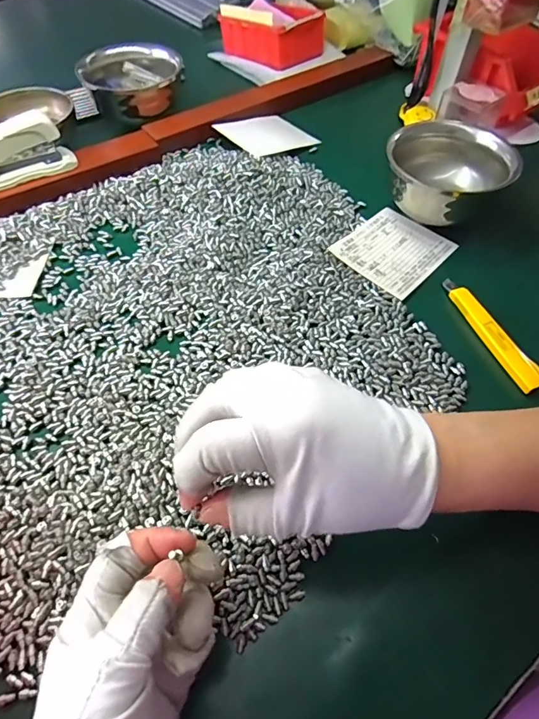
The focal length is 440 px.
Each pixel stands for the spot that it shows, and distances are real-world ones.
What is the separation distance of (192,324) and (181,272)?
0.061 metres

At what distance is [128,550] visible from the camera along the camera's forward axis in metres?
0.218

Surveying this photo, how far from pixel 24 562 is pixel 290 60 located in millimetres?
672

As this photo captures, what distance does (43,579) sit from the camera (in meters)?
0.263

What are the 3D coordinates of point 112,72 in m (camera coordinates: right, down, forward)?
(-0.198, -0.364, 0.558)

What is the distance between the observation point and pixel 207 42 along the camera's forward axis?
76.7 cm

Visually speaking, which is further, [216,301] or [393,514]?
[216,301]

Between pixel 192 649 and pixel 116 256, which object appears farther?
pixel 116 256

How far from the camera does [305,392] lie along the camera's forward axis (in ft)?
0.660

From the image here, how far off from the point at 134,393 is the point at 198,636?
189 millimetres

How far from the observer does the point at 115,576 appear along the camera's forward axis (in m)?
0.211

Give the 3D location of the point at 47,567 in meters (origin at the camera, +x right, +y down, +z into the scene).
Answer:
(-0.134, 0.126, 0.263)

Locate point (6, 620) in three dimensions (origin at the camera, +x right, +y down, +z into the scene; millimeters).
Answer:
(-153, 152, 253)

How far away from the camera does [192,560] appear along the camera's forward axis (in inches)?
8.55

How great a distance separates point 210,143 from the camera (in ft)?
1.823

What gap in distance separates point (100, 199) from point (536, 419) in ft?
1.493

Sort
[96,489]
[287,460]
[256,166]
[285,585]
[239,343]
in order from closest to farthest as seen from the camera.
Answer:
[287,460], [285,585], [96,489], [239,343], [256,166]

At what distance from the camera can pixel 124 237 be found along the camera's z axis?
0.453 m

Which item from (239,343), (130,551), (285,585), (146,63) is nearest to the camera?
(130,551)

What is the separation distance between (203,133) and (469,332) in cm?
39.8

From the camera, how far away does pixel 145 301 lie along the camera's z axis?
0.397 meters

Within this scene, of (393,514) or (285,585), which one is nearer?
(393,514)

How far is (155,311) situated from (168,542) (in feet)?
0.742
